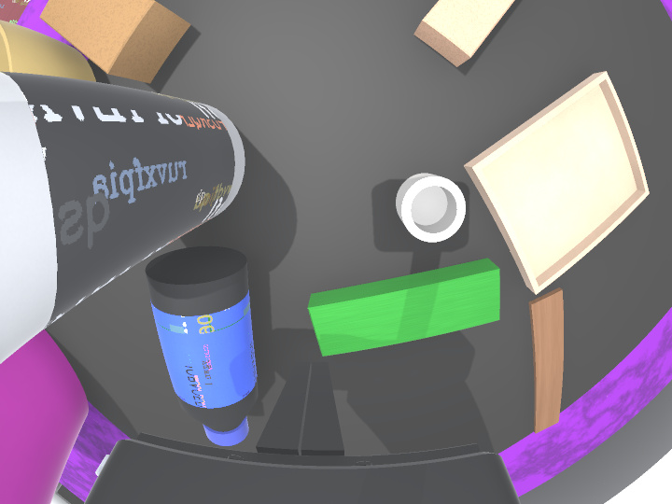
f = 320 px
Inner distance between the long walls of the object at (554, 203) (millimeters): 77
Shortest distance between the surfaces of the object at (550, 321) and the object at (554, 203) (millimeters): 12
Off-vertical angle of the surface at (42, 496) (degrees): 10
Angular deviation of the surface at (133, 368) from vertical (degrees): 90
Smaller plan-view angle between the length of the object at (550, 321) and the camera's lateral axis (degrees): 67
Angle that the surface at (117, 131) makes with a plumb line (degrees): 0
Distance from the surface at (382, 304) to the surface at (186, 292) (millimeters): 92
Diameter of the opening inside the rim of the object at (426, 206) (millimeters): 22
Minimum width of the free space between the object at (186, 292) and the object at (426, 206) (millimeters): 75
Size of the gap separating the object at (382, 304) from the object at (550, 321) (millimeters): 29
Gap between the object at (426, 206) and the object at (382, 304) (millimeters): 22
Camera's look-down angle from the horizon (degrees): 71
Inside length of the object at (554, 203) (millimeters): 104
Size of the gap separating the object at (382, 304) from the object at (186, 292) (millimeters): 29
